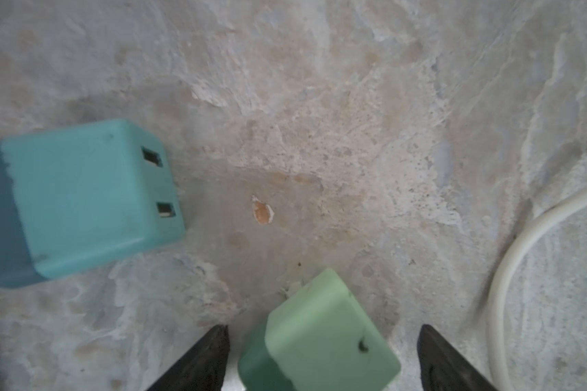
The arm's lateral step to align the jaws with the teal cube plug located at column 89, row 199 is 67 mm to the left.
